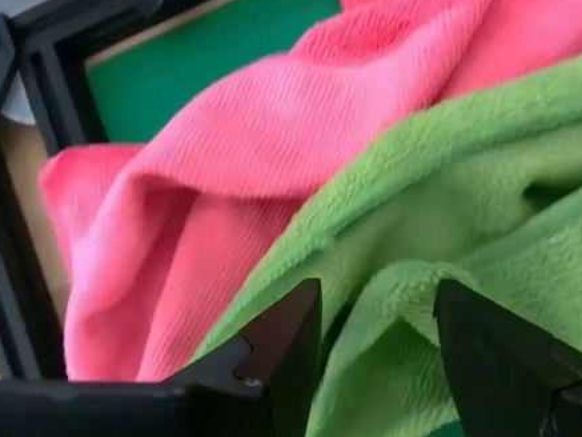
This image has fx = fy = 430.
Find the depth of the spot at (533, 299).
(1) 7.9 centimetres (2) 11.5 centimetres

(2) 11.5 centimetres

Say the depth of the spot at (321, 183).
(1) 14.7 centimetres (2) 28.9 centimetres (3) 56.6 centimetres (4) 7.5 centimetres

(1) 14.7 centimetres

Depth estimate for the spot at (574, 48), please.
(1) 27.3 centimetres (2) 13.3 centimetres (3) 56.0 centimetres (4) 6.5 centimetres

(2) 13.3 centimetres

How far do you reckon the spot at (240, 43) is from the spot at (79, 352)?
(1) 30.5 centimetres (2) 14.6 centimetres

(2) 14.6 centimetres

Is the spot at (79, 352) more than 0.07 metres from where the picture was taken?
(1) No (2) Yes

(2) Yes

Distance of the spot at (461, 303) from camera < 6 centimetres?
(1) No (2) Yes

(1) No

